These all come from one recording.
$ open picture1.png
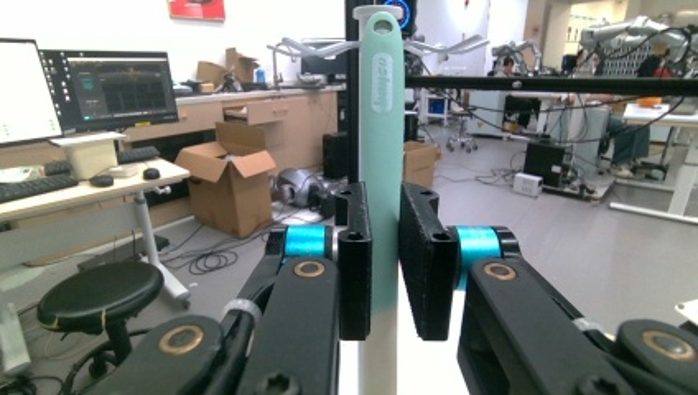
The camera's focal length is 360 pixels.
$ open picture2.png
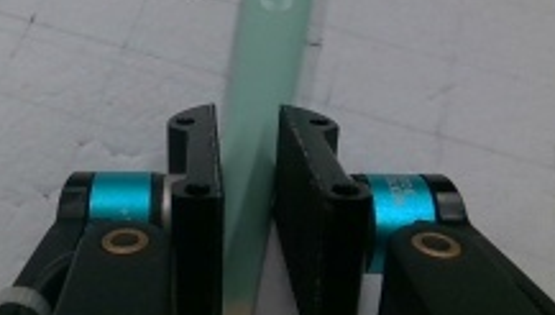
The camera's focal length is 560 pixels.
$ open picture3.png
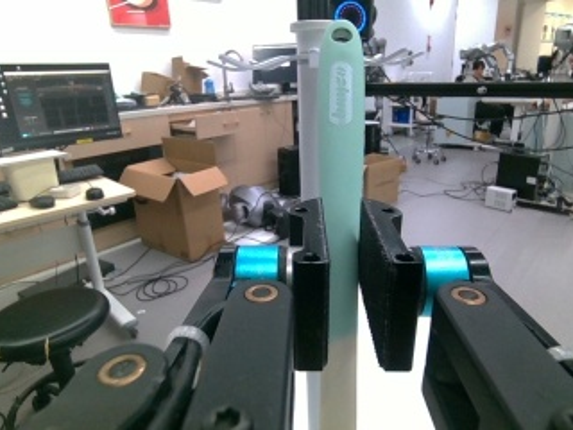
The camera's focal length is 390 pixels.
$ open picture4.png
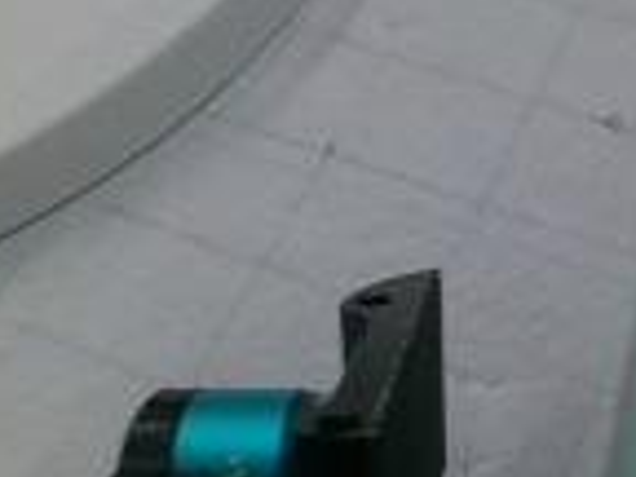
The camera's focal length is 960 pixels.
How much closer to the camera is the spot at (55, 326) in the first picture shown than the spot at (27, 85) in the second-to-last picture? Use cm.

61

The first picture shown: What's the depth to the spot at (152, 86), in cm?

161

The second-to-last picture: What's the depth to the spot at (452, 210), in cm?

293

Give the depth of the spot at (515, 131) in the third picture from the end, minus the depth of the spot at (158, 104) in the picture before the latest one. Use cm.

-274

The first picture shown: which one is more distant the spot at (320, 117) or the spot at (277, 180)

spot at (320, 117)

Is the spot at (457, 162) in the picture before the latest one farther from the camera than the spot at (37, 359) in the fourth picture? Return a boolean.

true

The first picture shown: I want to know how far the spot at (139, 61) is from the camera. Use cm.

156

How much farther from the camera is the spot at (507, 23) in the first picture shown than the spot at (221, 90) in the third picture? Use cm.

103

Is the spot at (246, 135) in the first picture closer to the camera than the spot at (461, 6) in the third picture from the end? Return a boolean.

false

